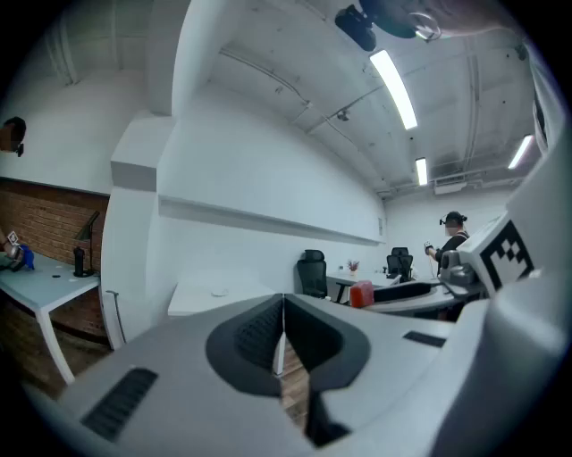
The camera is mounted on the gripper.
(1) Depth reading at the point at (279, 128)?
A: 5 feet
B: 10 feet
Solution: A: 5 feet
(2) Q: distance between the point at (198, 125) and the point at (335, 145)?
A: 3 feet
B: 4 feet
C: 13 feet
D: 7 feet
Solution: D: 7 feet
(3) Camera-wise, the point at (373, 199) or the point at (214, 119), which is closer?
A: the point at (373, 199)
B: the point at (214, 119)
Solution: B: the point at (214, 119)
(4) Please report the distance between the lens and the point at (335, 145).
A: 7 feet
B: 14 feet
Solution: A: 7 feet
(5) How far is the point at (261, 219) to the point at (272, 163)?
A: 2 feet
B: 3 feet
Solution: A: 2 feet
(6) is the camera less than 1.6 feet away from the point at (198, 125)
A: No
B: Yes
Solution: A: No
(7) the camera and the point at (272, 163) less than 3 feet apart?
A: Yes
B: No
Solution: B: No
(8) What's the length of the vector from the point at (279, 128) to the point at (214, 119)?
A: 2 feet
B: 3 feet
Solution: B: 3 feet
